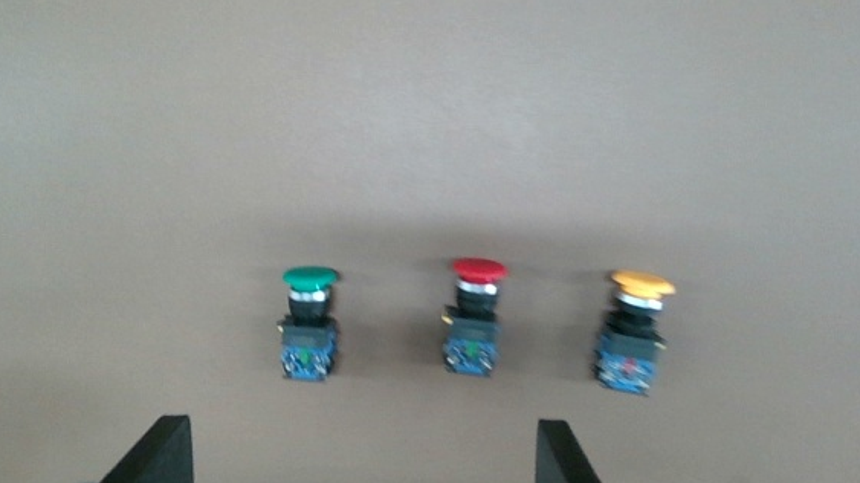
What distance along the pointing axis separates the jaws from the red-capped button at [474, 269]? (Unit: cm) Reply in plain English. Approx. 24.6 cm.
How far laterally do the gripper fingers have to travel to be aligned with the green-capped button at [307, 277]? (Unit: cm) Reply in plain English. Roughly 5.9 cm to the left.
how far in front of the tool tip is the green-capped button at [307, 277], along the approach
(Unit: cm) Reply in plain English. Roughly 26.0 cm.
